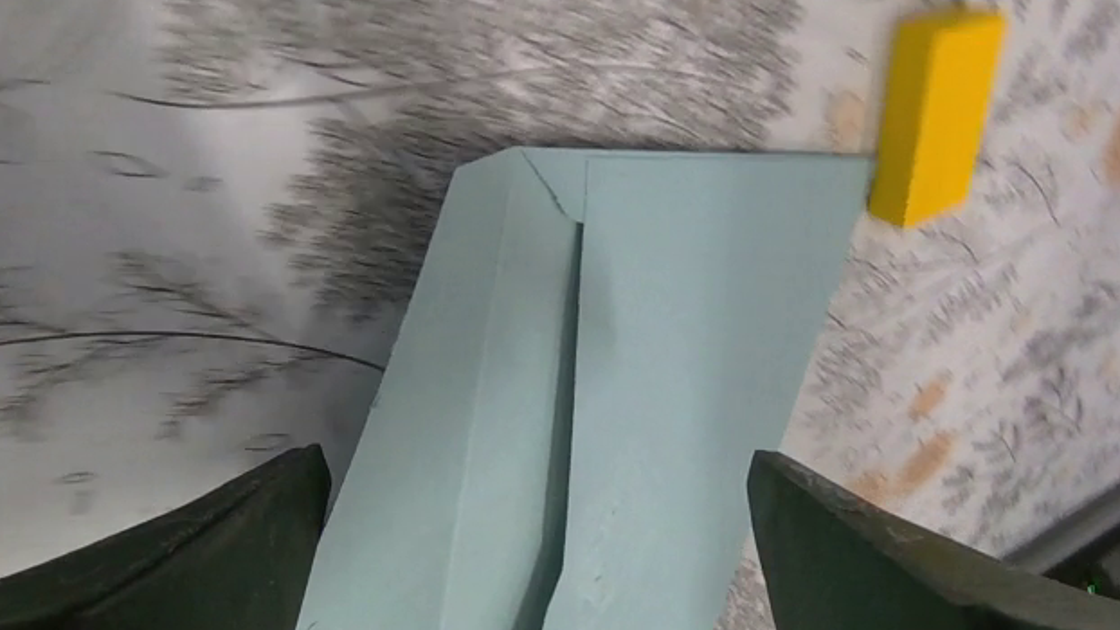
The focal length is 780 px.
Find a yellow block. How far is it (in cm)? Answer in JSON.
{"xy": [946, 47], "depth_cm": 17.8}
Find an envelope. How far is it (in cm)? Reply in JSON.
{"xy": [537, 531], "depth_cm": 19.8}
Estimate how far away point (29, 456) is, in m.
0.13
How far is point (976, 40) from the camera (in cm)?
18.1
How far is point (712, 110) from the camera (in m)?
0.17
